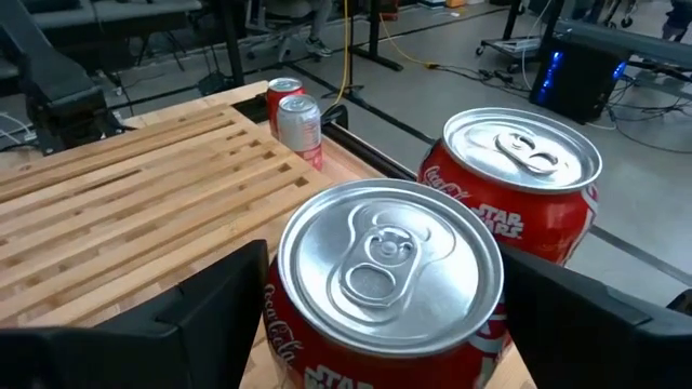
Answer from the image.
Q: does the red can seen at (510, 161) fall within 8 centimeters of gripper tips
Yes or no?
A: yes
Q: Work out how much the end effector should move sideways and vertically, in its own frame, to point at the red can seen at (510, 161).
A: right by 4.2 centimeters and up by 2.5 centimeters
